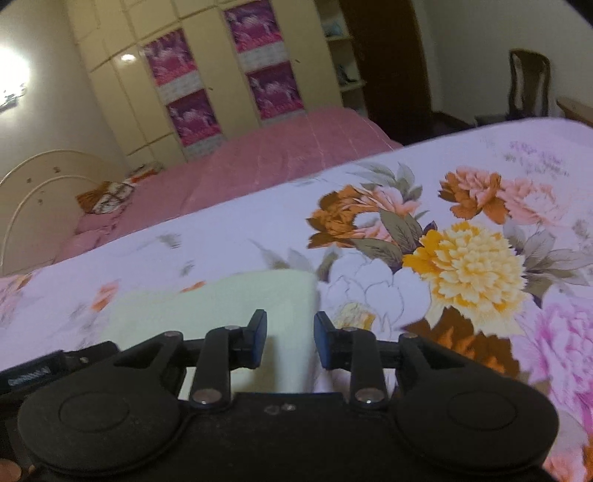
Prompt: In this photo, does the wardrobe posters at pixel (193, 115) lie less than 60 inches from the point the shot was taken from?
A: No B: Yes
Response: A

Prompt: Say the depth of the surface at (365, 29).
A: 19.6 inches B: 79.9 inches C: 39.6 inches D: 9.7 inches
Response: B

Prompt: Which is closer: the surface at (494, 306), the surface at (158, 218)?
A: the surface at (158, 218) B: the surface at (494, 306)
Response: B

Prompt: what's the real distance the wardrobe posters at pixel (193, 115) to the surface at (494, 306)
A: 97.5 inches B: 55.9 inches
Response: A

